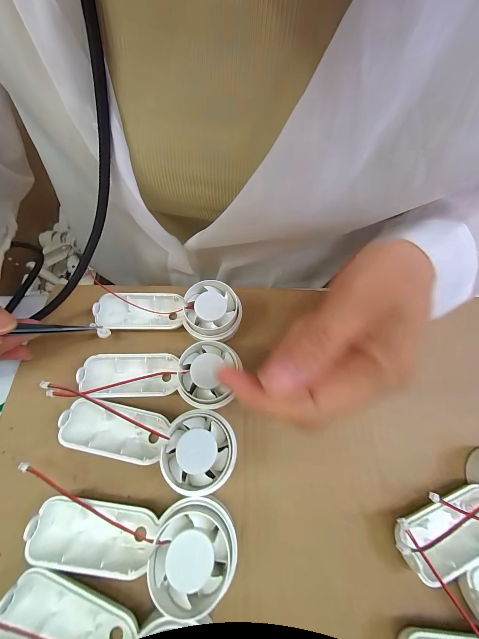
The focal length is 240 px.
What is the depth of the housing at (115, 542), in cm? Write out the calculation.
Endpoints: (27, 527), (236, 565)
Physical size ≈ 11.9 cm
Apparent size = √((236 - 27)² + (565 - 527)²) = 212 px
Distance = focal length × physical size / apparent size = 240 × 11.9 / 212 = 13.5 cm
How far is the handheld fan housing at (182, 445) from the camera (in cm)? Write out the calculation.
Endpoints: (58, 429), (236, 459)
Physical size ≈ 11.7 cm
Apparent size = √((236 - 58)² + (459 - 429)²) = 181 px
Distance = focal length × physical size / apparent size = 240 × 11.7 / 181 = 15.5 cm
